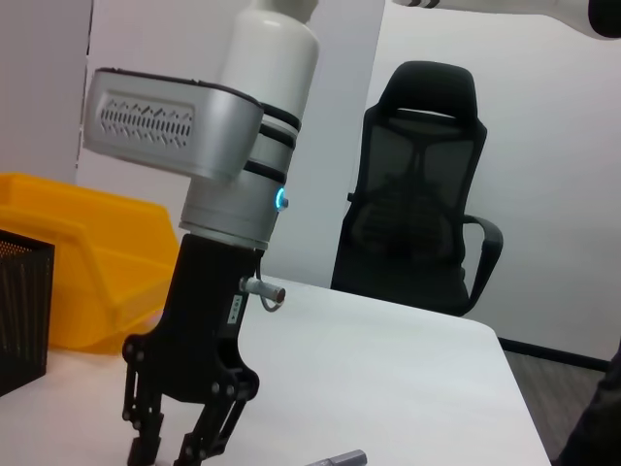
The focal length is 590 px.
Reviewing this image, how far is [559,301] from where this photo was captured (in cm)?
276.4

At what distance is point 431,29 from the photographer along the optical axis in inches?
98.66

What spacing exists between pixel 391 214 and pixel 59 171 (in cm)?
163.7

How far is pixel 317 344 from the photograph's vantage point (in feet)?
2.092

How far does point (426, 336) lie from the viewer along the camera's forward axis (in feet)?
2.351

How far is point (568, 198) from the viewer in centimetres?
263.5

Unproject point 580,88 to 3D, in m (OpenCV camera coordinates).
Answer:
(1.168, -0.620, 2.523)

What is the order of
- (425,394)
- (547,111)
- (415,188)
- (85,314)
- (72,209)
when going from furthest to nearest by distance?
(547,111)
(415,188)
(72,209)
(425,394)
(85,314)

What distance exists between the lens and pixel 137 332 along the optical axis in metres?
0.594

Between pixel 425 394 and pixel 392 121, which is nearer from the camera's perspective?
pixel 425 394

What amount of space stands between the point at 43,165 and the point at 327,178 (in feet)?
1.269

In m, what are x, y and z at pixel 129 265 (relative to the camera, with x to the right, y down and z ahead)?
(-0.184, 0.032, 0.625)

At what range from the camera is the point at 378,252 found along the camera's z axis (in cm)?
233.8

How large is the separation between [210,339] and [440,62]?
218.0cm

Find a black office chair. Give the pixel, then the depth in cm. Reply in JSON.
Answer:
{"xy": [416, 194], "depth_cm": 229.8}

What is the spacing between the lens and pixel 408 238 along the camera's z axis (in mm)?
2307

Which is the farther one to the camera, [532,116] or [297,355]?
[532,116]

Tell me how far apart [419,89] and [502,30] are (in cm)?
52.4
